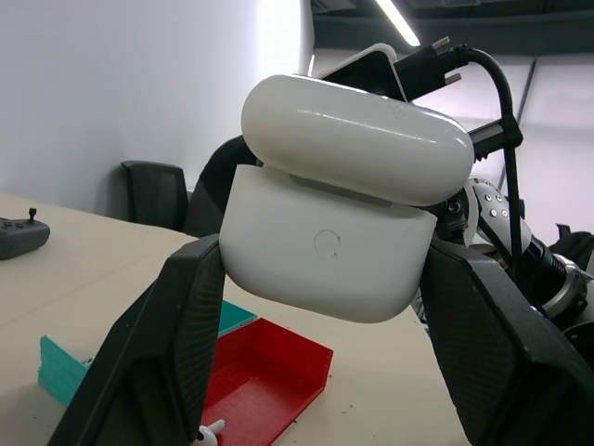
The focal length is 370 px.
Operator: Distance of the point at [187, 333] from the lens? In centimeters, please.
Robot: Approx. 6.6 cm
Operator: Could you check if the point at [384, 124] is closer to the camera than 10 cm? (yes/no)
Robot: Yes
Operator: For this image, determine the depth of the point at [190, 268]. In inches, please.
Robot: Approx. 3.0 in
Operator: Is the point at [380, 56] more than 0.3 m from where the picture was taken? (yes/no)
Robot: No
